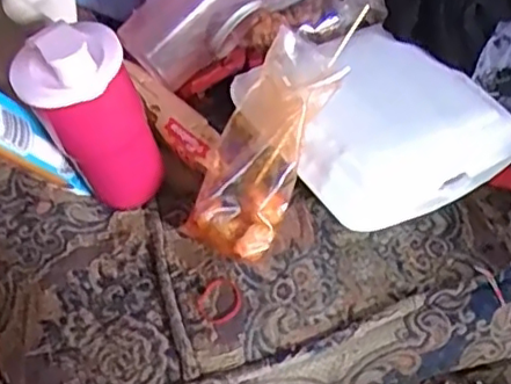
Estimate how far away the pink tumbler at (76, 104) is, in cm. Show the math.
Edge pixels: (33, 34), (156, 192)
True size ≈ 14.6 cm
Size in the image = √((156 − 33)² + (192 − 34)²) = 200 px
Focal length ≈ 700 px
Distance from the camera = focal length × true size / size in the image = 700 × 14.6 / 200 = 51.1 cm
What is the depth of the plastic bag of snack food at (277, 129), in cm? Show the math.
Edge pixels: (366, 4), (256, 261)
True size ≈ 20.5 cm
Size in the image = √((366 − 256)² + (261 − 4)²) = 280 px
Distance from the camera = focal length × true size / size in the image = 700 × 20.5 / 280 = 51.2 cm
